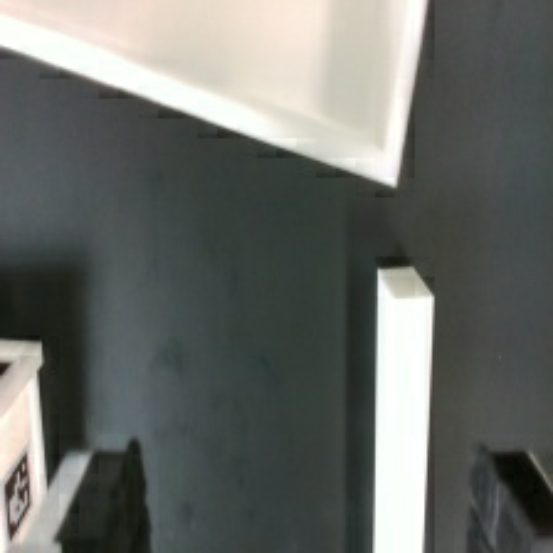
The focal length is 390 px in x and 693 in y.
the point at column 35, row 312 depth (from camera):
22.7 centimetres.
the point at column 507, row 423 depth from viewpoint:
24.7 centimetres.
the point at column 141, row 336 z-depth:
23.1 centimetres.
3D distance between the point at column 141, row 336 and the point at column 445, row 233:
18.1 centimetres.
